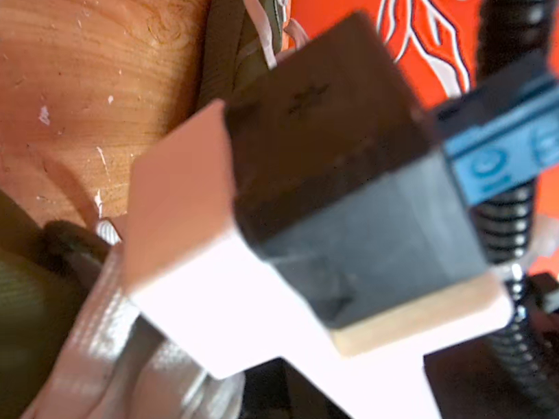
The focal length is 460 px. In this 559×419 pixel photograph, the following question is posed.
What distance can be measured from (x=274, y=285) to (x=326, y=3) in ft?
2.38

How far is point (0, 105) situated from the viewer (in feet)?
0.49

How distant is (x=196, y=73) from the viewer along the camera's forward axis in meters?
0.33

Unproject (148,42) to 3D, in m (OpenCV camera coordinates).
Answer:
(-0.074, -0.087, 0.255)

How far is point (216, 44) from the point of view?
318 millimetres

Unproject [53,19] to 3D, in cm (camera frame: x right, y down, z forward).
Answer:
(-8.9, -7.0, 17.4)

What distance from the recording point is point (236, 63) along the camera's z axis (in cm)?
30.4

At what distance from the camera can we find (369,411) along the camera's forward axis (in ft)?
0.30

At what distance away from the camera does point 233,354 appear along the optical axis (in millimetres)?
76

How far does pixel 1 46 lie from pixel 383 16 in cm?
64.9

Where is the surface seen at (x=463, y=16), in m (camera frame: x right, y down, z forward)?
(0.239, -0.241, 0.700)

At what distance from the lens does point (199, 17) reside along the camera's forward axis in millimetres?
328

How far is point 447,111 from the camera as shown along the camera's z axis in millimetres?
70

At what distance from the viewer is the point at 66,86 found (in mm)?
184
